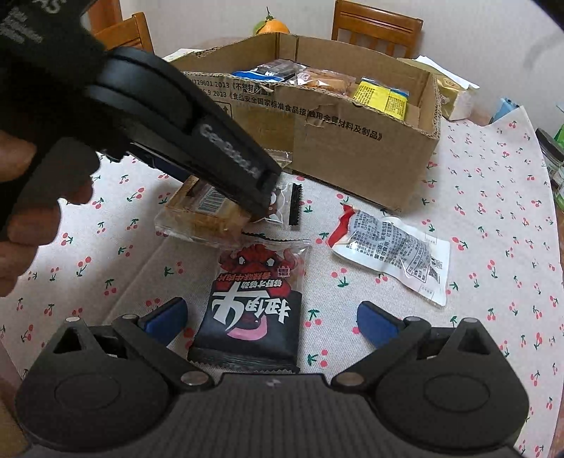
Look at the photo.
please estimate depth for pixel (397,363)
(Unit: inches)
2.5 inches
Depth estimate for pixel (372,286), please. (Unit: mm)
162 millimetres
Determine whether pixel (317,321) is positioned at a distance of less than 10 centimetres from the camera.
no
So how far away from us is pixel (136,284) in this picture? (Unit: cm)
15.8 centimetres
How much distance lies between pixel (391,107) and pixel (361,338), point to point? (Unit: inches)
9.8 inches
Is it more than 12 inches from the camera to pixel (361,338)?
no
